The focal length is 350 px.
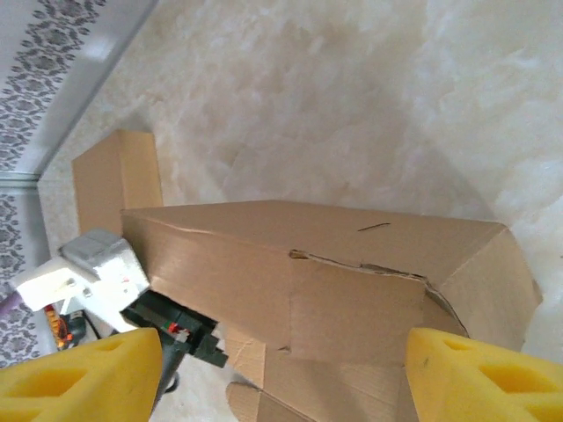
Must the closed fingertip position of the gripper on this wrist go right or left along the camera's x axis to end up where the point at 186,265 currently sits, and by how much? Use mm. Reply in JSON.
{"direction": "left", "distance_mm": 52}

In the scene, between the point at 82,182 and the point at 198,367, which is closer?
the point at 198,367

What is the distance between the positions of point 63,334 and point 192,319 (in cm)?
55.1

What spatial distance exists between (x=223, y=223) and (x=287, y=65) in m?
0.201

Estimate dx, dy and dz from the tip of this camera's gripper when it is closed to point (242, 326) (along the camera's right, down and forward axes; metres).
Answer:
(-0.019, 0.017, 0.068)

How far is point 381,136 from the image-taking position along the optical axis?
272 millimetres

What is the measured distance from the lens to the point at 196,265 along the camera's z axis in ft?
0.591

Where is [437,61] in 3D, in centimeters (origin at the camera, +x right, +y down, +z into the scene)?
(11.1, -10.9, 24.4)

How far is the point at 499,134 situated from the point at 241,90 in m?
0.246

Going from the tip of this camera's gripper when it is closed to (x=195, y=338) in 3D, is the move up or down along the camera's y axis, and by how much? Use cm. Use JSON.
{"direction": "down", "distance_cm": 5.0}

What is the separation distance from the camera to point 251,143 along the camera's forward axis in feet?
1.181

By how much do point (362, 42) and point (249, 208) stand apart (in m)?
0.163

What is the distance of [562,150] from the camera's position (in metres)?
0.203

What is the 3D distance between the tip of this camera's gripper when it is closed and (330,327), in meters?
0.044

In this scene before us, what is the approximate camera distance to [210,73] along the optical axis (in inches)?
15.58

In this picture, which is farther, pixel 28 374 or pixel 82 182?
pixel 82 182

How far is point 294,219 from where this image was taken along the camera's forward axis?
0.726ft

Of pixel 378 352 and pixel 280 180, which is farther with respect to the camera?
pixel 280 180

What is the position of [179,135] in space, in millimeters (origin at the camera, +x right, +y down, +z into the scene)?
(-130, -100, 439)

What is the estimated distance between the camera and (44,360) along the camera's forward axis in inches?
2.82

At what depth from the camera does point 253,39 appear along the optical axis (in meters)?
0.352

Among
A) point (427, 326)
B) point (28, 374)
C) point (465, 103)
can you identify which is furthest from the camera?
point (465, 103)

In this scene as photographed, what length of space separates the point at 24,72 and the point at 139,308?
1.705 ft

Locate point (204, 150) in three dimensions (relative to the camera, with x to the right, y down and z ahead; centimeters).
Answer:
(-9.1, -7.5, 40.8)

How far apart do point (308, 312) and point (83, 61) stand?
603 millimetres

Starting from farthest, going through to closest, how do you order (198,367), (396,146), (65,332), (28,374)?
(65,332) > (198,367) > (396,146) > (28,374)

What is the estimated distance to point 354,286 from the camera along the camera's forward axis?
0.411 feet
